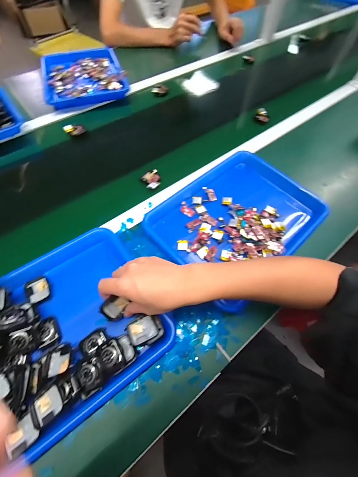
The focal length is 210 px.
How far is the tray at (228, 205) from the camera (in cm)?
44.9
